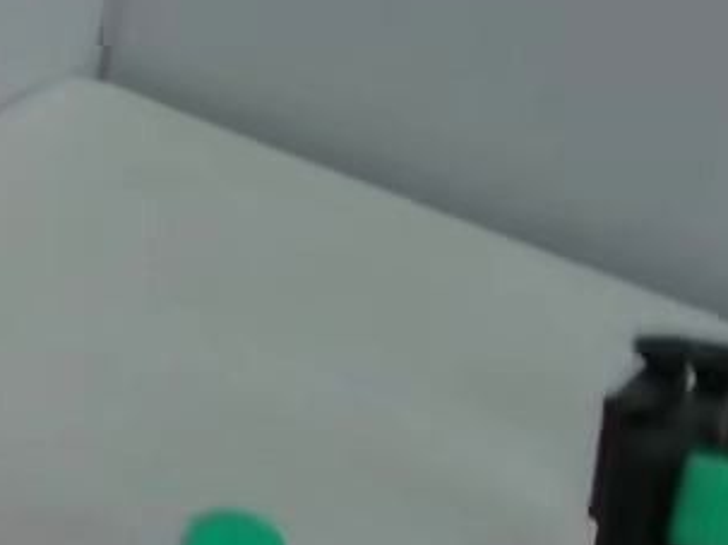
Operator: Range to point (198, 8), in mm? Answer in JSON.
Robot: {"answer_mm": 800}
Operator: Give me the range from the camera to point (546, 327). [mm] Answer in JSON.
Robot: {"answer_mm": 708}
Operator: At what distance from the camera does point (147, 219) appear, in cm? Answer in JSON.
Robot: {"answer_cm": 67.4}
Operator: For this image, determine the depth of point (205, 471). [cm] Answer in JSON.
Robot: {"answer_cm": 51.4}
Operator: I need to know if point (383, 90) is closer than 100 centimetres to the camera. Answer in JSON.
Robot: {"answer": true}
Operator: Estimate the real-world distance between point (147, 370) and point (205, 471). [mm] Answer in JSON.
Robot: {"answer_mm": 62}
